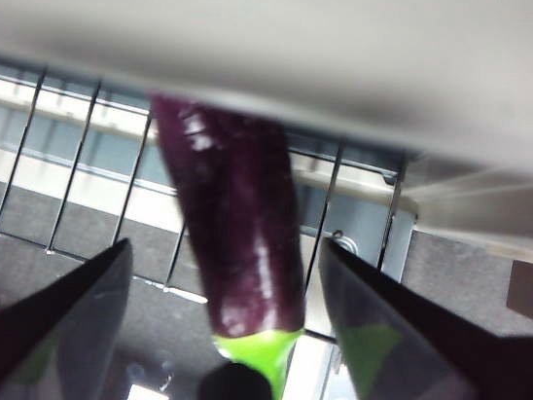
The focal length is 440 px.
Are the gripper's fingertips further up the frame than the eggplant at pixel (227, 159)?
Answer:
no
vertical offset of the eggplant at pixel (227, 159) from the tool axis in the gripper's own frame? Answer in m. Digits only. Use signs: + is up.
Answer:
0.032
